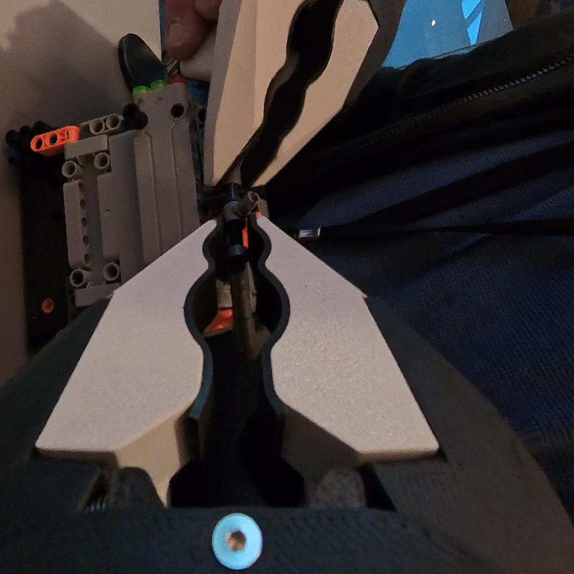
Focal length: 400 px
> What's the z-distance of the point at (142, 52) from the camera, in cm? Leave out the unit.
30.5
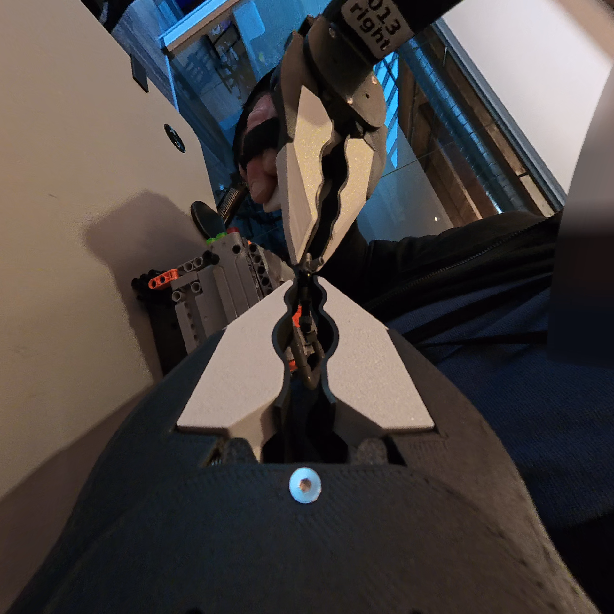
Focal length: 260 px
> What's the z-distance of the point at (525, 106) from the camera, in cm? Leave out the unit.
170.0
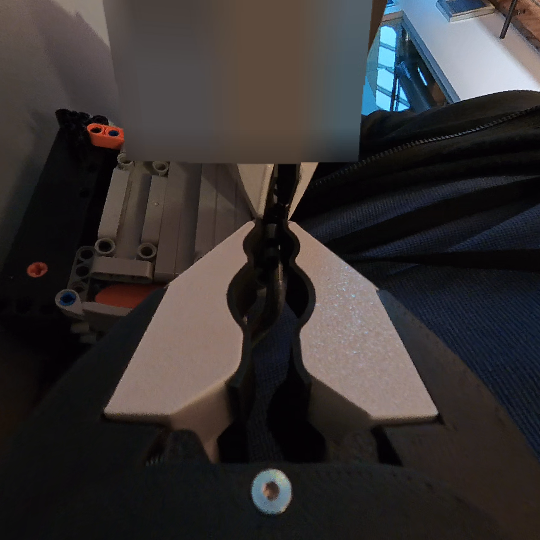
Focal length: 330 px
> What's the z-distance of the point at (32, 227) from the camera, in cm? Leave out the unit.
14.1
